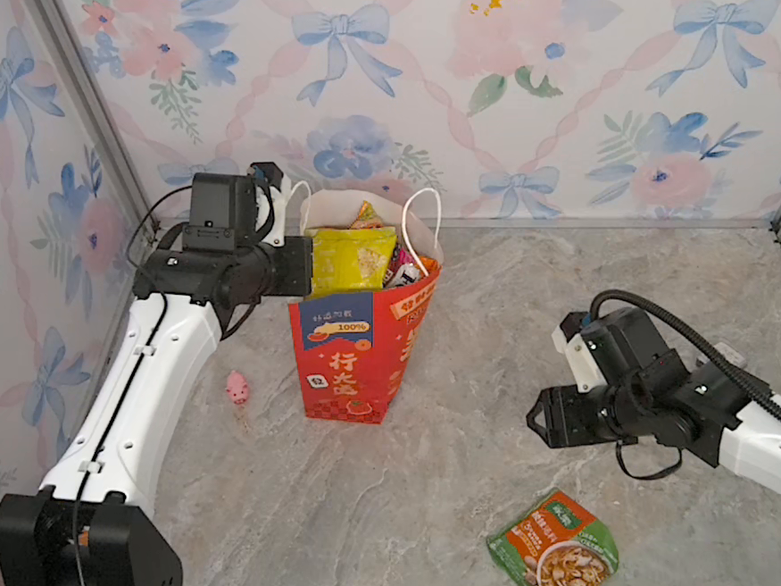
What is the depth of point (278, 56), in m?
1.017
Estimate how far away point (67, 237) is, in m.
1.021
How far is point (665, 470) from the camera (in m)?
0.674
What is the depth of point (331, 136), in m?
1.129
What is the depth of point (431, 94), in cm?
107.4
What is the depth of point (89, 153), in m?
1.082
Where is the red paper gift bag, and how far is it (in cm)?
(357, 350), 85.8 cm
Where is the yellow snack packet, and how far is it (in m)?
(344, 260), 0.865 m
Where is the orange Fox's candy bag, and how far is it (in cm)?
(402, 269), 87.5 cm
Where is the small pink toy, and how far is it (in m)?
(237, 387), 0.987 m
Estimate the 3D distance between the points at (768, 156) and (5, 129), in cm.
117.6
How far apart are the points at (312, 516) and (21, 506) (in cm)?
50.2
